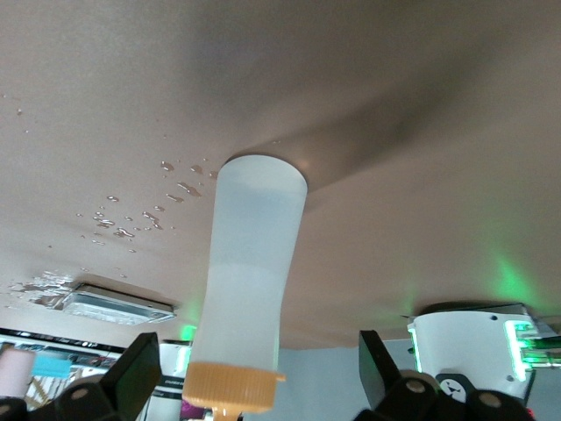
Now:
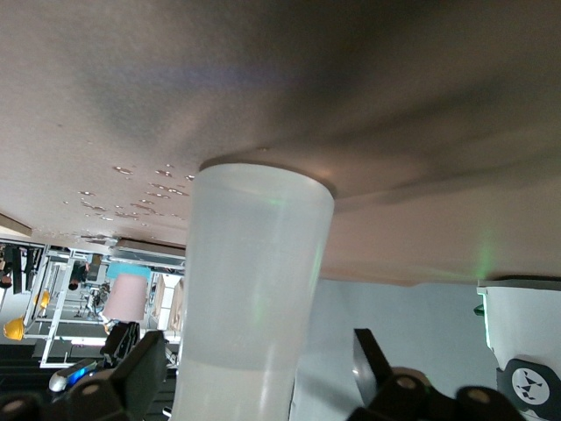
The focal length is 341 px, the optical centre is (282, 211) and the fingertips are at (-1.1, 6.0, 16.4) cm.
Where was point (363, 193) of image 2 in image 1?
[326, 184]
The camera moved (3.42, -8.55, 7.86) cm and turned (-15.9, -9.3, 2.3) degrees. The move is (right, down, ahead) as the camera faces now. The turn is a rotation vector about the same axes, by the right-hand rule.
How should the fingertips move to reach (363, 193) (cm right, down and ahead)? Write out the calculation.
In image 1: (326, 184)
Lens distortion: small
With the camera's turn undone = (326, 184) rotated by (15.9, 9.3, -2.3) degrees = (386, 78)
Disparity in y = 78 − 193 = -115 px
Pixels from centre = 78 − 211 = -133 px
Depth = (focal length × move down − pixels from centre × move ahead) ÷ disparity = (341 × (-8.55) − (-133) × 7.86) ÷ (-115) = (-2915.55 − (-1045.38)) ÷ (-115) = -1870.17 ÷ (-115) = 16.3 cm
Right of the camera = (x − centre x) × depth ÷ focal length = (363 − 282) × 16.3 ÷ 341 = 3.9 cm
Down from the camera = (y − centre y) × depth ÷ focal length = (193 − 211) × 16.3 ÷ 341 = -0.9 cm
Offset = (right, down, depth) − fingertips = (3.9, -0.9, 16.3) − (-1.1, 6.0, 16.4) = (5.0, -6.9, -0.1) cm
Between the fingers? no
